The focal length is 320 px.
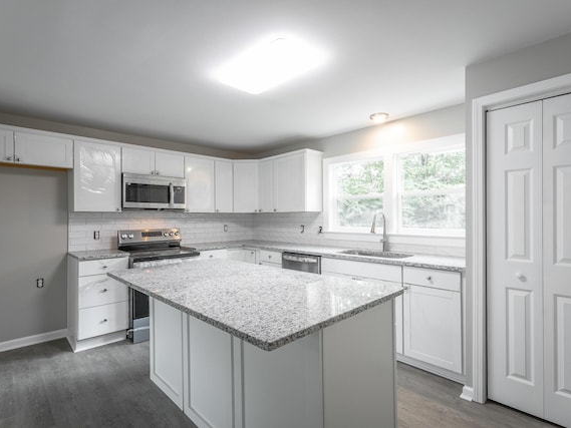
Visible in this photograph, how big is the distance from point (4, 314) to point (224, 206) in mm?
2693

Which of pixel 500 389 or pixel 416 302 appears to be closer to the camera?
pixel 500 389

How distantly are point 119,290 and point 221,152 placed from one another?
2.56 meters

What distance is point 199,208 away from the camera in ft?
14.7

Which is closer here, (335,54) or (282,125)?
(335,54)

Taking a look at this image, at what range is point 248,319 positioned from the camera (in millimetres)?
1257

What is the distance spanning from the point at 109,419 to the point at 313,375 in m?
1.69

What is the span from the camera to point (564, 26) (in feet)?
6.00

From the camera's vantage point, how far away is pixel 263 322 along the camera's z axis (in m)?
1.22

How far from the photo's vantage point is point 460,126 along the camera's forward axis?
308 cm

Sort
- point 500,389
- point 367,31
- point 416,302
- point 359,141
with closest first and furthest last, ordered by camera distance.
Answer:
point 367,31 < point 500,389 < point 416,302 < point 359,141

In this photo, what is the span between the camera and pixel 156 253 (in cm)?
369

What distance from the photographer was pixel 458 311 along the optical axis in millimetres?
2506

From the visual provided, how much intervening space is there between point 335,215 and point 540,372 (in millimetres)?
2648

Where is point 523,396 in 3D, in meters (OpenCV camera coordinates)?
(1.57, 1.20, 2.12)

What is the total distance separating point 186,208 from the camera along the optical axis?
4.32 metres

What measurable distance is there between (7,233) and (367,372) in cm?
372

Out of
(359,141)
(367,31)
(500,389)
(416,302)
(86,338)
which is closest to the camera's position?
(367,31)

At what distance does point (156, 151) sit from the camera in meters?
4.03

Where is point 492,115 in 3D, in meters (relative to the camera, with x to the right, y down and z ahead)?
(1.45, -0.69, 2.26)

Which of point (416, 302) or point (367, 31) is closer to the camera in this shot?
point (367, 31)

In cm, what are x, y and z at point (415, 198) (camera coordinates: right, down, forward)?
(141, -16, 350)

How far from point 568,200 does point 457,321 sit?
1139 millimetres
